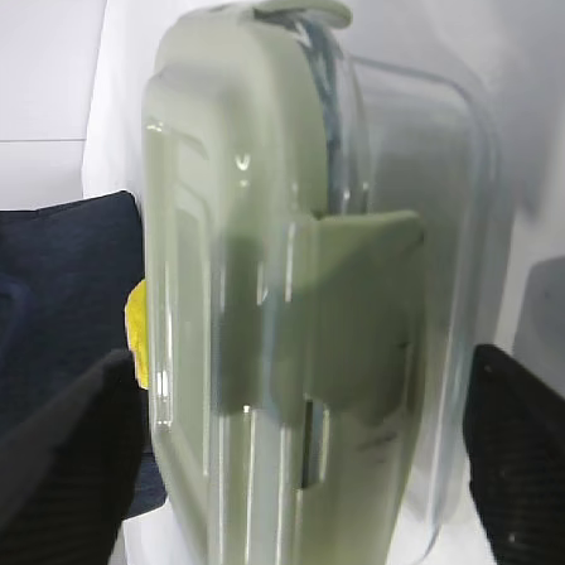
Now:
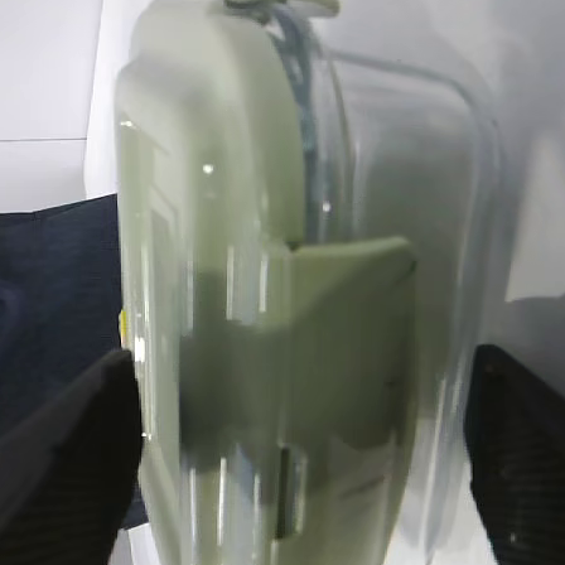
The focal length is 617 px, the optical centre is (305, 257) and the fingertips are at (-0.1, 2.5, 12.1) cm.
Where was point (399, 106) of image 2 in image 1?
[406, 105]
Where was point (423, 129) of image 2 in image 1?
[427, 125]
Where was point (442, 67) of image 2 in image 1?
[444, 71]
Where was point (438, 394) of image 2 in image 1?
[440, 380]
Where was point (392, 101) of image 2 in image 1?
[400, 100]
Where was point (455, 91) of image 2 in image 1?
[456, 91]
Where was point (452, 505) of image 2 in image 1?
[456, 484]
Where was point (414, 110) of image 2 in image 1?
[419, 108]
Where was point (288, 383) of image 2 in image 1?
[316, 335]
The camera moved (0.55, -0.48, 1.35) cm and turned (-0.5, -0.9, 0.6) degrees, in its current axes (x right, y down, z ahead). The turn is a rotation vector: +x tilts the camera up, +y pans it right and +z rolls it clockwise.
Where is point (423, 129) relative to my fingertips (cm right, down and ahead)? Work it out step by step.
In image 1: (427, 125)
Lens distortion: small
Without the rotation = (427, 125) rotated by (0.5, 0.9, -0.6) degrees = (436, 118)
Disparity in x = 436 − 423 = 13 px
Pixels from centre = 436 − 305 = 131 px
Depth = (focal length × move right − pixels from centre × move ahead) ÷ disparity = (617 × 0.55 − 131 × 1.35) ÷ 13 = (339.35 − 176.85) ÷ 13 = 162.5 ÷ 13 = 12.5 cm
Right of the camera = (x − centre x) × depth ÷ focal length = (423 − 305) × 12.5 ÷ 617 = 2.4 cm
Down from the camera = (y − centre y) × depth ÷ focal length = (129 − 257) × 12.5 ÷ 617 = -2.6 cm
From the fingertips = (right, down, depth) − fingertips = (2.4, -2.6, 12.5) − (-0.1, 2.5, 12.1) = (2.5, -5.1, 0.4) cm
Between the fingers? no
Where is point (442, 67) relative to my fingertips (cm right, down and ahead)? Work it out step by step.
In image 1: (444, 71)
Lens distortion: small
Without the rotation = (444, 71) rotated by (0.5, 0.9, -0.6) degrees = (453, 63)
Disparity in x = 453 − 442 = 11 px
Pixels from centre = 453 − 305 = 148 px
Depth = (focal length × move right − pixels from centre × move ahead) ÷ disparity = (617 × 0.55 − 148 × 1.35) ÷ 11 = (339.35 − 199.8) ÷ 11 = 139.55 ÷ 11 = 12.7 cm
Right of the camera = (x − centre x) × depth ÷ focal length = (442 − 305) × 12.7 ÷ 617 = 2.8 cm
Down from the camera = (y − centre y) × depth ÷ focal length = (67 − 257) × 12.7 ÷ 617 = -3.9 cm
From the fingertips = (right, down, depth) − fingertips = (2.8, -3.9, 12.7) − (-0.1, 2.5, 12.1) = (2.9, -6.4, 0.6) cm
Between the fingers? no
